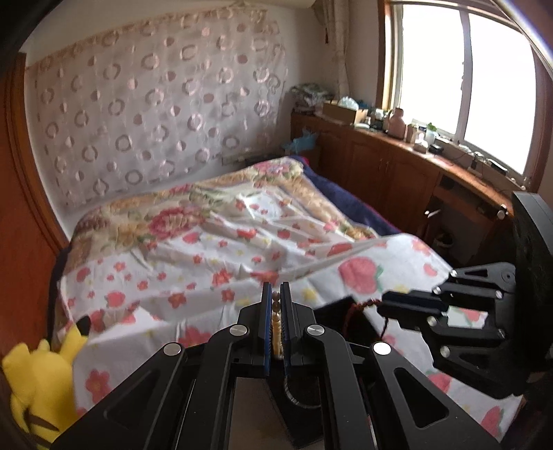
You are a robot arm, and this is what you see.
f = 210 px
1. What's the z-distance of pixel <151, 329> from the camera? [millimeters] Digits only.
237
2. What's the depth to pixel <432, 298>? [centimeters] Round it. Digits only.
13
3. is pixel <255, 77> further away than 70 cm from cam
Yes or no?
yes
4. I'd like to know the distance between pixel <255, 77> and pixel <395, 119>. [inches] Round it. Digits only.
48
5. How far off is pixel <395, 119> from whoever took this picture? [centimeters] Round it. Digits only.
122
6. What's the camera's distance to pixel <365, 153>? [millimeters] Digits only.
1366
